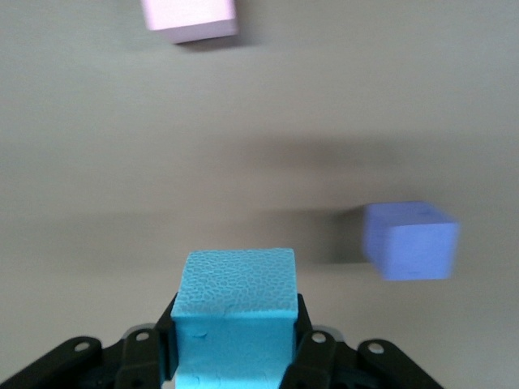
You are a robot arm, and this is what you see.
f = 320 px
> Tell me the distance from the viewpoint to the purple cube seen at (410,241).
293 millimeters
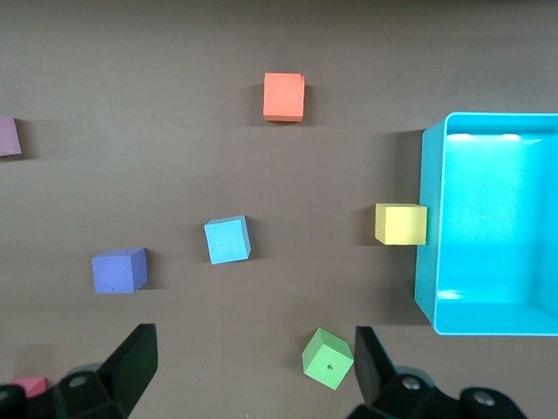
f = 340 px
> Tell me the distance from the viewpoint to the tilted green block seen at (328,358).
544 millimeters
